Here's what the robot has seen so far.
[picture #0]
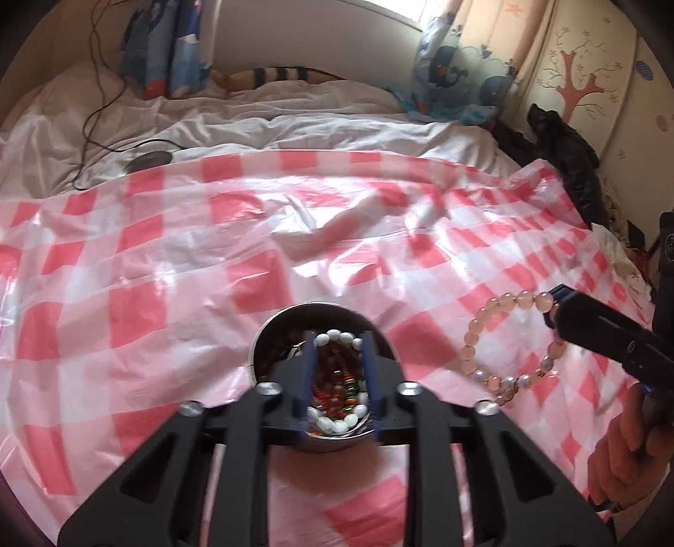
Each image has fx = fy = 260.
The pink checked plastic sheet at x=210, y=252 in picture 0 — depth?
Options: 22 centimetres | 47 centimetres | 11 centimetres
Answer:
22 centimetres
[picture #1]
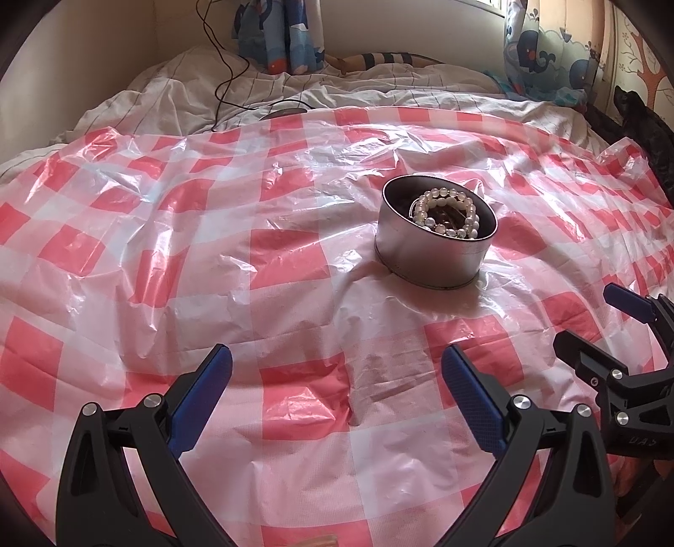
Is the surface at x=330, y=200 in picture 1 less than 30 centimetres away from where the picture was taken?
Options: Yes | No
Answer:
Yes
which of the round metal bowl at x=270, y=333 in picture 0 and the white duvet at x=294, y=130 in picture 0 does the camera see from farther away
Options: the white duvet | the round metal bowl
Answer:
the white duvet
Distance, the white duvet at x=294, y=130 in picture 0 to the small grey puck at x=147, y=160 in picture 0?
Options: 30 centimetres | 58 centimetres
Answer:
30 centimetres
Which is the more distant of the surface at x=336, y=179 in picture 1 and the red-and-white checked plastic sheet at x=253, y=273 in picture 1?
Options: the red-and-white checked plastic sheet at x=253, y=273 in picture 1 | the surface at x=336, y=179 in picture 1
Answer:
the surface at x=336, y=179 in picture 1
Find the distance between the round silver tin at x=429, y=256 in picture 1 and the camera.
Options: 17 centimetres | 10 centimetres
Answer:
17 centimetres
